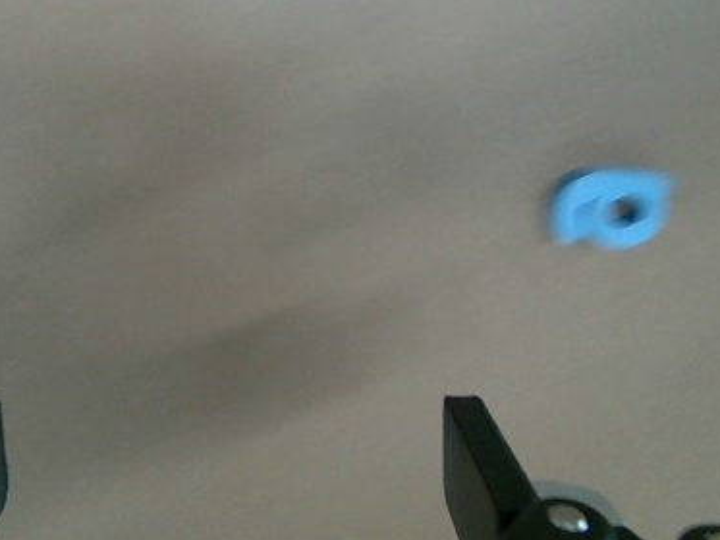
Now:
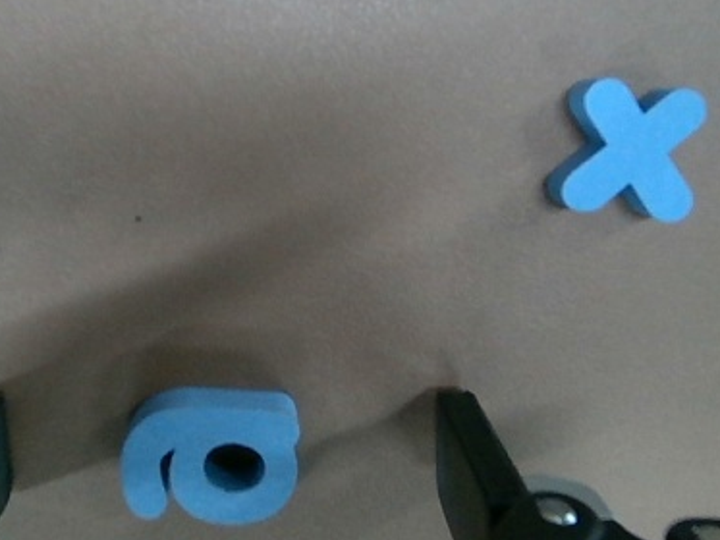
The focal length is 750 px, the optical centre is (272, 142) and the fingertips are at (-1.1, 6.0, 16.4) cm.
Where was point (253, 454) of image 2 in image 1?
[637, 204]
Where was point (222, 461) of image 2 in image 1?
[616, 209]
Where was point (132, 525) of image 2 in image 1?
[553, 250]
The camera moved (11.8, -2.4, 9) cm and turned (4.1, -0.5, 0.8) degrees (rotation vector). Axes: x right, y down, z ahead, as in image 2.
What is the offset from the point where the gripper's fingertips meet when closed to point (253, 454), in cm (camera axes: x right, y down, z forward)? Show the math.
In image 1: (637, 204)
Lens distortion: small
Corrected for the turn = (637, 204) rotated by (-4.1, 0.5, -0.8) degrees = (649, 254)
Parallax in x = 649 - 253 = 396 px
Pixels from centre = 649 - 272 = 377 px
Depth = (focal length * move right - pixels from centre * move ahead) / parallax = (750 * 11.8 - 377 * 9) / 396 = (8850 - 3393) / 396 = 5457 / 396 = 13.8 cm
Right of the camera = (x - centre x) * depth / focal length = (253 - 272) * 13.8 / 750 = -0.3 cm
Down from the camera = (y - centre y) * depth / focal length = (454 - 142) * 13.8 / 750 = 5.7 cm
Offset = (right, down, depth) - fingertips = (-0.3, 5.7, 13.8) - (-1.1, 6.0, 16.4) = (0.8, -0.3, -2.6) cm
Between the fingers? maybe
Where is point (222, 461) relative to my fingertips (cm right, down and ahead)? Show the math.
In image 1: (616, 209)
Lens distortion: small
Corrected for the turn = (616, 209) rotated by (-4.1, 0.5, -0.8) degrees = (628, 259)
Parallax in x = 628 - 222 = 406 px
Pixels from centre = 628 - 272 = 356 px
Depth = (focal length * move right - pixels from centre * move ahead) / parallax = (750 * 11.8 - 356 * 9) / 406 = (8850 - 3204) / 406 = 5646 / 406 = 13.9 cm
Right of the camera = (x - centre x) * depth / focal length = (222 - 272) * 13.9 / 750 = -0.9 cm
Down from the camera = (y - centre y) * depth / focal length = (461 - 142) * 13.9 / 750 = 5.9 cm
Offset = (right, down, depth) - fingertips = (-0.9, 5.9, 13.9) - (-1.1, 6.0, 16.4) = (0.2, -0.1, -2.5) cm
Between the fingers? yes
